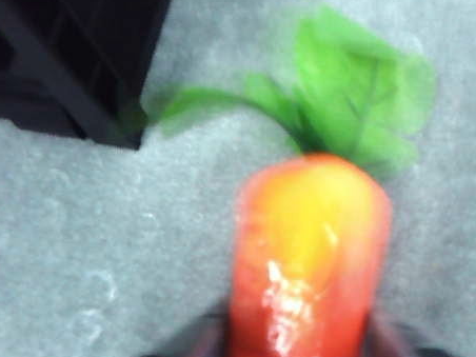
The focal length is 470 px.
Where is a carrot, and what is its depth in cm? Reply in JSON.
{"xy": [314, 216], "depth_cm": 11.2}
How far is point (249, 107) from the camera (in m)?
0.164
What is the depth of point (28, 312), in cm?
14.6
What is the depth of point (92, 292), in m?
0.148
